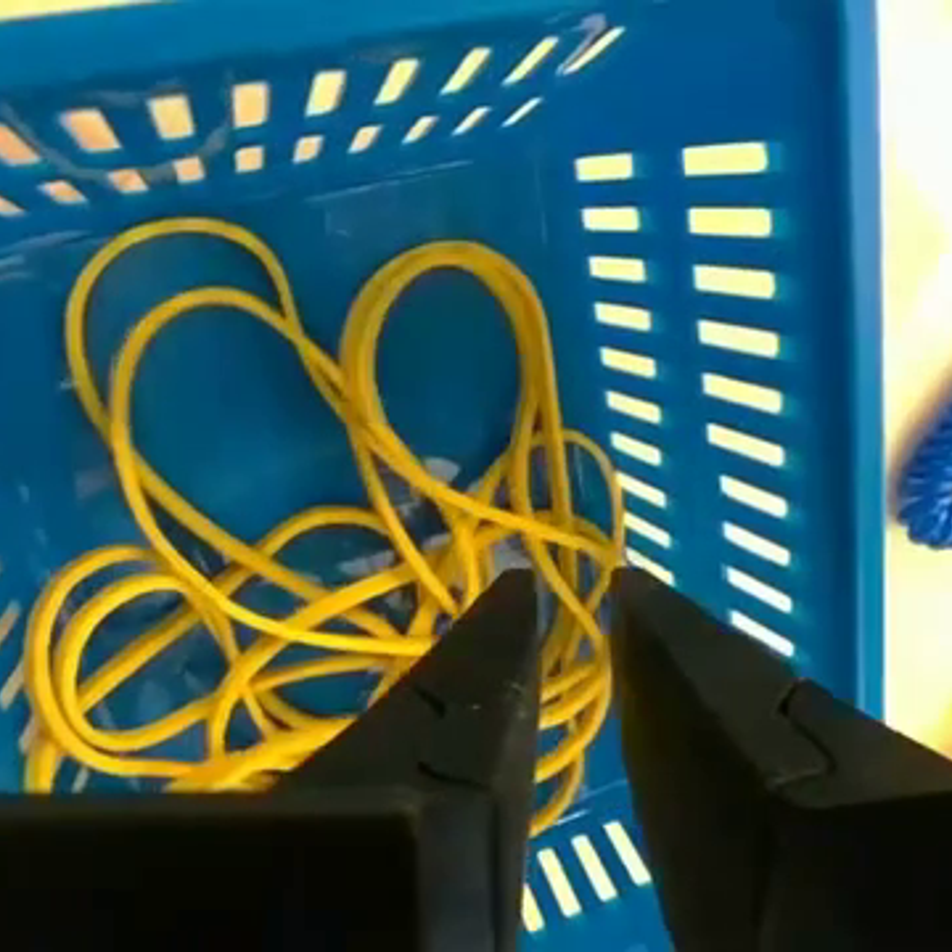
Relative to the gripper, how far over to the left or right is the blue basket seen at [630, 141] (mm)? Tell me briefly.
Roughly 5 mm right.
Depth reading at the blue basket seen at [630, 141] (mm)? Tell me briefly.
Close to 112 mm.
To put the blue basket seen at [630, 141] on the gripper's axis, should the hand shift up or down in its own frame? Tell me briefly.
The gripper should go up.
